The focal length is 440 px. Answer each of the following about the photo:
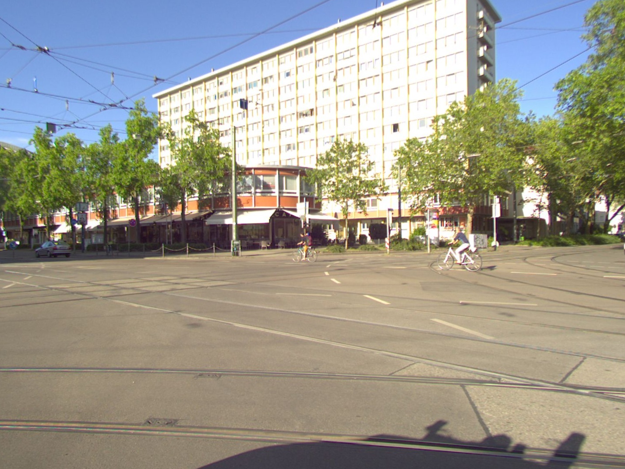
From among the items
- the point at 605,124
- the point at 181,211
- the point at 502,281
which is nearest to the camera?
the point at 502,281

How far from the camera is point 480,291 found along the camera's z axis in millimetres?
8492

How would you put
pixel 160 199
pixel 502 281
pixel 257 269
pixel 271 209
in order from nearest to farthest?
pixel 502 281
pixel 257 269
pixel 271 209
pixel 160 199

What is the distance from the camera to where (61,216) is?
6912 cm

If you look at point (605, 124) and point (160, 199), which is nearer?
point (605, 124)

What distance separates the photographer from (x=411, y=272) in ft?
41.7

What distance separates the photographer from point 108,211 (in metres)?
58.6

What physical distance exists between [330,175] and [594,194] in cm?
4477

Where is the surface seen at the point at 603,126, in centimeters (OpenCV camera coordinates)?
(2106, -764, 3275)

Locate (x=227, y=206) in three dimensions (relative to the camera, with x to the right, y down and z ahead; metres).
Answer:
(-8.47, -2.73, 43.15)

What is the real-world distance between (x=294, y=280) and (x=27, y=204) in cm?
7420

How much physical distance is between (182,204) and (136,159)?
21.2 ft

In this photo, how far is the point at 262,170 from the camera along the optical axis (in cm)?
4227

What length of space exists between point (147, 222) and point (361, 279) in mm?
52074

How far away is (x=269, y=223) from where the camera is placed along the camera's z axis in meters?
53.8

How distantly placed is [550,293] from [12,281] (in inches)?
410

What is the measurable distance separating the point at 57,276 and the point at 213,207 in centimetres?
3384

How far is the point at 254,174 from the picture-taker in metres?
42.1

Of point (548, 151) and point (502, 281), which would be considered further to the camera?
point (548, 151)

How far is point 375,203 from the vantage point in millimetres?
77646

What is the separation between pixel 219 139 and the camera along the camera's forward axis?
133ft

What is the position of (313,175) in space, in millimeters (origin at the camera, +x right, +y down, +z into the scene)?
(88, -5149, 38914)
